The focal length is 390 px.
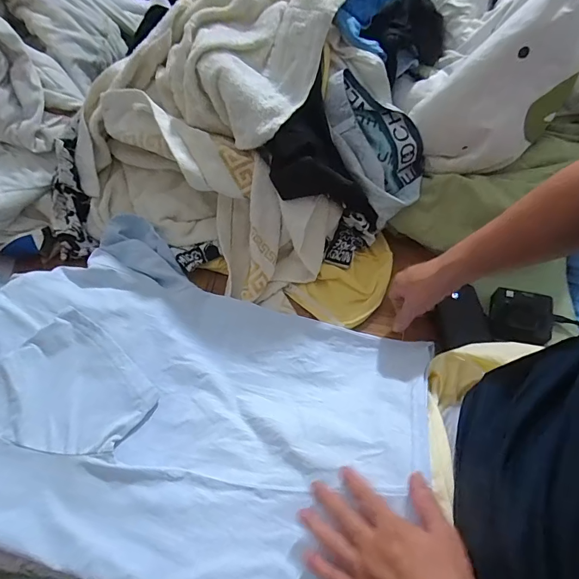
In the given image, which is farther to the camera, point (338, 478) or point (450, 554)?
point (338, 478)

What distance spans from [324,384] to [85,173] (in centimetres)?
51.0

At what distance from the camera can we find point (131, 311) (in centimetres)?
56.2

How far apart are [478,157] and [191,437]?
553 millimetres

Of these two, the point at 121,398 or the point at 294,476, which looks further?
the point at 121,398

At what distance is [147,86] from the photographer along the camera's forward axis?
604 millimetres

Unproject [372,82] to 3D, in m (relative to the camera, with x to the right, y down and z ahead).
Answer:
(0.119, -0.297, 0.566)

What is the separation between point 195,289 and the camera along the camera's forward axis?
61.0cm

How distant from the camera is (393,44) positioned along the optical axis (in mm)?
574

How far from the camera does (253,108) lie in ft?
1.748

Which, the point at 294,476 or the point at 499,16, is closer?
the point at 294,476

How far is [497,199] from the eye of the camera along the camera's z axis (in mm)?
564

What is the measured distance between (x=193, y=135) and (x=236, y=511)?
493mm

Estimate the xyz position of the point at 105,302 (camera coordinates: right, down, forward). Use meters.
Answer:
(-0.263, 0.018, 0.566)

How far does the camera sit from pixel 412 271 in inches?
20.07

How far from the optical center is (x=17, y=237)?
25.80 inches

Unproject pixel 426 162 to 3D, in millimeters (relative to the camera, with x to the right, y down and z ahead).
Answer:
(212, -196, 610)

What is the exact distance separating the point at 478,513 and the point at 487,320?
0.323 metres

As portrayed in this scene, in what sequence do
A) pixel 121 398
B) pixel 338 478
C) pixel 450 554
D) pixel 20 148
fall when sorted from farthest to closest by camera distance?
1. pixel 20 148
2. pixel 121 398
3. pixel 338 478
4. pixel 450 554

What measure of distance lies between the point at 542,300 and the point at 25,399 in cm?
71.8

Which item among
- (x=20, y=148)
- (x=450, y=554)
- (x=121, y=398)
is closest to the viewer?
(x=450, y=554)

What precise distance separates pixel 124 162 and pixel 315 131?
32.8 centimetres

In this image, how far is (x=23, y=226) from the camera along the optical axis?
0.663 m
